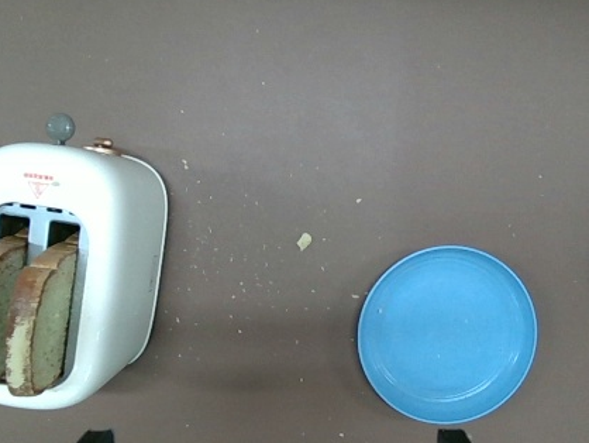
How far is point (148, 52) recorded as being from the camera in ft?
1.965

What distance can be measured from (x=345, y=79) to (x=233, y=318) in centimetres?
29.1

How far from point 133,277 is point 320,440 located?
29.0 centimetres

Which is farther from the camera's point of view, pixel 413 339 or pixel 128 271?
pixel 413 339

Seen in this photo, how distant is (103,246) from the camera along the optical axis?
45.0 cm

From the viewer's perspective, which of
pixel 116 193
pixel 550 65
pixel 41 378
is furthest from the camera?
pixel 550 65

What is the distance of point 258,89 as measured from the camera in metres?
0.600

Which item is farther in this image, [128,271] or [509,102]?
[509,102]

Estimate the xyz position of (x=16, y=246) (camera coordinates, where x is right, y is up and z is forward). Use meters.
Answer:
(-0.222, -0.020, 0.440)

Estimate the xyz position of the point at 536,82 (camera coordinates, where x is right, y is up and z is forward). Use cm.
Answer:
(26.8, 15.4, 59.7)

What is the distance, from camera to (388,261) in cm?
60.7

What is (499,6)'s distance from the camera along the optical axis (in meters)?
0.593

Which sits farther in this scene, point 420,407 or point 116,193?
point 420,407

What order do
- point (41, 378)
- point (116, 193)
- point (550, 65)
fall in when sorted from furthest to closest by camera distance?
point (550, 65) > point (116, 193) > point (41, 378)

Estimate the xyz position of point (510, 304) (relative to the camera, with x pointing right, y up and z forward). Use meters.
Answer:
(0.241, -0.092, 0.597)

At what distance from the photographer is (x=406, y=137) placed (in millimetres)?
601

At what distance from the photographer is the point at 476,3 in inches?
23.36

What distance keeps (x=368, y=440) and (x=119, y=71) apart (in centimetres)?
49.7

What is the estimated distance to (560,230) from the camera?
60.4cm

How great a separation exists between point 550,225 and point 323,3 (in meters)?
0.351

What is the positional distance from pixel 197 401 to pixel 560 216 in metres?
0.459

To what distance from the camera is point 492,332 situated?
601mm

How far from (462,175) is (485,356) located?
20.4cm
